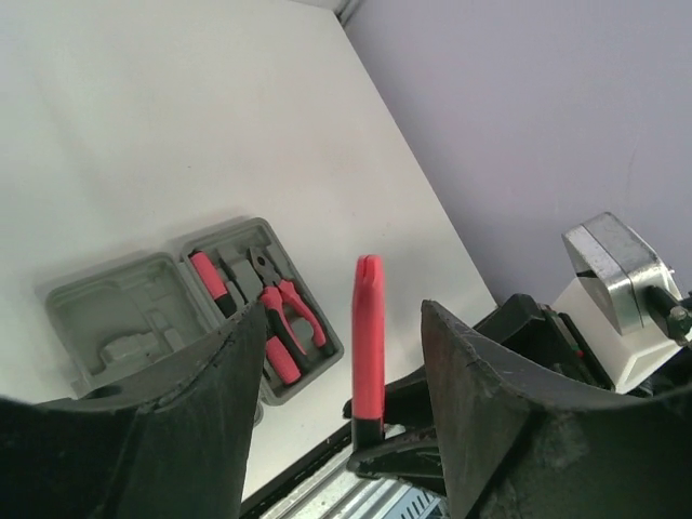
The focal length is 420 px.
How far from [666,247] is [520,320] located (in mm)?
588

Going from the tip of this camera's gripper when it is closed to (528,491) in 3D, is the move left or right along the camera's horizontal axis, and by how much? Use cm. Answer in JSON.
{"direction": "right", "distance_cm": 3.1}

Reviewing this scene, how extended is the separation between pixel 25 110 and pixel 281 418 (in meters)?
0.423

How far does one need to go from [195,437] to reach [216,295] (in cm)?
38.8

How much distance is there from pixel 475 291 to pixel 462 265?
0.176ft

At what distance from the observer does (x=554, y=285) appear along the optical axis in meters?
0.780

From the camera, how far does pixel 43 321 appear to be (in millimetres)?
368

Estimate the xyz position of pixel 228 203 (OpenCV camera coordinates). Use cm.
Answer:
(-15.3, -7.2, 53.5)

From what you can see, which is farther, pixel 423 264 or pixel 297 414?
pixel 423 264

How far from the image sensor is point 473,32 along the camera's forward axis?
75.5cm

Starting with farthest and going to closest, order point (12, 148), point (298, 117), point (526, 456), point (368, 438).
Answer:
point (298, 117), point (12, 148), point (368, 438), point (526, 456)

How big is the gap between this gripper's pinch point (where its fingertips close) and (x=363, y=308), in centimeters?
2.7

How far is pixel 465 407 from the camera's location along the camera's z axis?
9.6 centimetres

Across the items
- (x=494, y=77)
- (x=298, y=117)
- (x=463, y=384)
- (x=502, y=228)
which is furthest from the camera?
(x=502, y=228)

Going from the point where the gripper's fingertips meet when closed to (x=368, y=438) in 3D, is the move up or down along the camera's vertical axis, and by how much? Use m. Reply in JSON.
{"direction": "down", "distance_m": 0.074}

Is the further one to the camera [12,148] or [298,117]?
[298,117]

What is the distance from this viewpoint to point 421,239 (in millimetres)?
747

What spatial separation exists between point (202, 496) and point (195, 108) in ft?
1.876

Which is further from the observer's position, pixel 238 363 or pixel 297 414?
pixel 297 414

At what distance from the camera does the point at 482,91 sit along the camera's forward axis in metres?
0.771

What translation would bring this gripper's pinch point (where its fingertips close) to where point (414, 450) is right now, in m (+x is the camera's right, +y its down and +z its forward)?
(0.036, 0.079, 0.066)

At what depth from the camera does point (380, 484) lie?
0.499 m

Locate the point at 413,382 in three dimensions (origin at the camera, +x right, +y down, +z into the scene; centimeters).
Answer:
(3.6, 6.9, 23.7)

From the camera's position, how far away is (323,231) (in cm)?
61.4

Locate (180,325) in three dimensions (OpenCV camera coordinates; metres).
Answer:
(-0.172, 0.067, 0.426)

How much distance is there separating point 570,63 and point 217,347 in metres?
0.764

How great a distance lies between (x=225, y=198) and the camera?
53.5 centimetres
